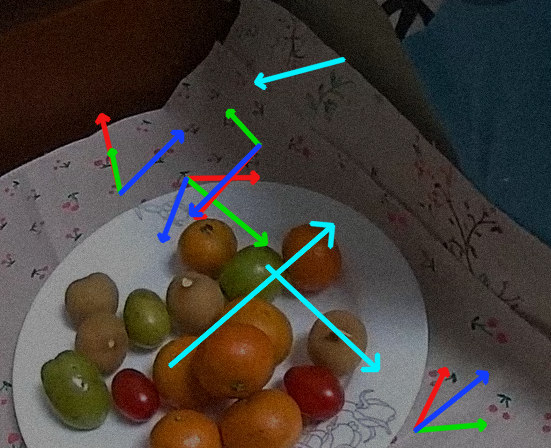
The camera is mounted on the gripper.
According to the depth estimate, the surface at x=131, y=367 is 26.0 cm from the camera.
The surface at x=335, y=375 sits 22.9 cm from the camera.
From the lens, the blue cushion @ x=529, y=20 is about 16.0 cm away.
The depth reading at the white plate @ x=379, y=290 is 26.9 cm.
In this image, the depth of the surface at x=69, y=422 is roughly 22.6 cm.
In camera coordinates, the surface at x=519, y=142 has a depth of 18.5 cm.
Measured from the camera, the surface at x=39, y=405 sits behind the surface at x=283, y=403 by 3.3 cm.
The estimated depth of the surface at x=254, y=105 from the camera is 36.5 cm.
